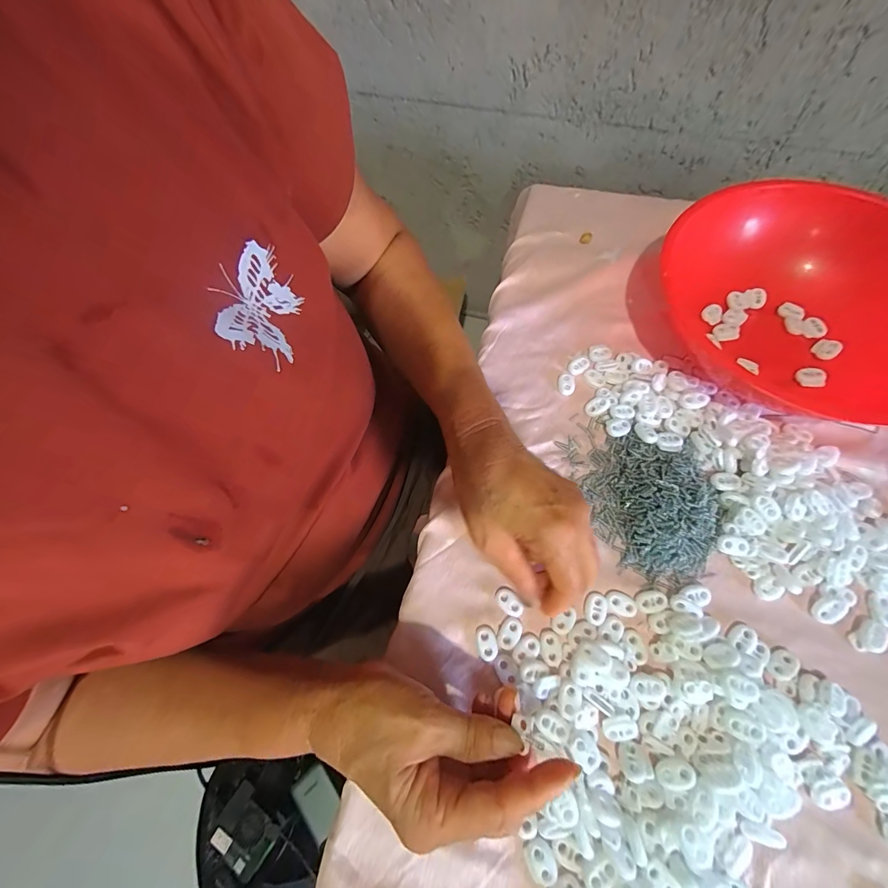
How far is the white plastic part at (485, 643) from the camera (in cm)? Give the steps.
Endpoints: (482, 625), (491, 662)
Real size: about 2.8 cm
Apparent size = sqrt((491 - 482)^2 + (662 - 625)^2) = 38 px
Focal length: about 380 px
Distance = focal length * real size / apparent size = 380 * 2.8 / 38 = 28.0 cm
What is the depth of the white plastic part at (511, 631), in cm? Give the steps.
Endpoints: (509, 616), (509, 650)
Real size: about 2.5 cm
Apparent size = 650 - 616 = 34 px
Distance = focal length * real size / apparent size = 380 * 2.5 / 34 = 27.9 cm
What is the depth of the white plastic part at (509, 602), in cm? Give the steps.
Endpoints: (497, 590), (521, 615)
Real size: about 2.7 cm
Apparent size = sqrt((521 - 497)^2 + (615 - 590)^2) = 35 px
Distance = focal length * real size / apparent size = 380 * 2.7 / 35 = 29.3 cm
